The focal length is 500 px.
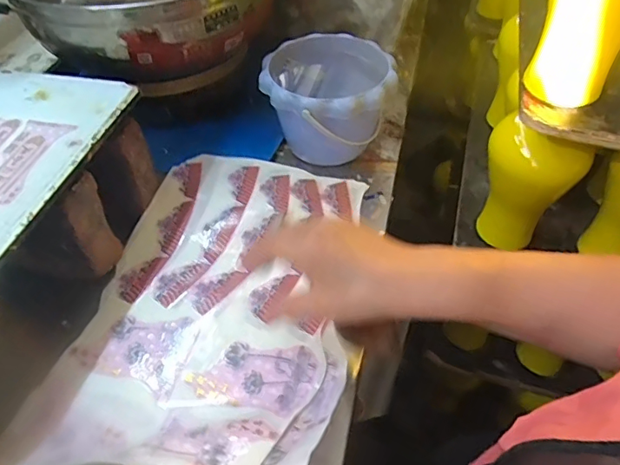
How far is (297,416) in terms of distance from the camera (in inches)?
15.58

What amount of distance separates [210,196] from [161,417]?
264 millimetres

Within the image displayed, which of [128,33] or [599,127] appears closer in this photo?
[599,127]

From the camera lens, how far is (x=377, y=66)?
62.9 centimetres

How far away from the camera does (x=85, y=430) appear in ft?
1.317

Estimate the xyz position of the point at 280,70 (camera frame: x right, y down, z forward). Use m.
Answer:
(-0.038, -0.206, 0.634)

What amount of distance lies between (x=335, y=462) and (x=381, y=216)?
10.93 inches

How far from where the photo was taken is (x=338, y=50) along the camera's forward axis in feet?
2.089

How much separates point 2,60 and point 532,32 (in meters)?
0.734

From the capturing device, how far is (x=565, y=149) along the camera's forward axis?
19.65 inches

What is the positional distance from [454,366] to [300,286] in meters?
0.501

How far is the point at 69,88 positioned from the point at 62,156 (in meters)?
0.113

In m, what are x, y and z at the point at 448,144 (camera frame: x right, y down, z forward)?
(0.337, -0.214, 1.209)

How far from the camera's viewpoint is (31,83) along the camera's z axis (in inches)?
21.01

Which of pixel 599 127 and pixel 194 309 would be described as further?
pixel 194 309

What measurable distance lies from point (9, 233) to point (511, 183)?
47.8 centimetres

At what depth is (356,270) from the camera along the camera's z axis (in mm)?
364

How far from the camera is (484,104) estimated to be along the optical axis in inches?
33.95

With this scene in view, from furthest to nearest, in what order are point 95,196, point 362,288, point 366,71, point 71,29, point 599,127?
point 366,71
point 71,29
point 95,196
point 599,127
point 362,288

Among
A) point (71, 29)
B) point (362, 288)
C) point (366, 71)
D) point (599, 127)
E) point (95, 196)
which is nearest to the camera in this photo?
point (362, 288)

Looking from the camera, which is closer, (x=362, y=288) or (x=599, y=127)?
(x=362, y=288)

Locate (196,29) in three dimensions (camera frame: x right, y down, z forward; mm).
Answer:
(-121, -218, 533)

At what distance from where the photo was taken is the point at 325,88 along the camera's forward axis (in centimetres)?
67.0
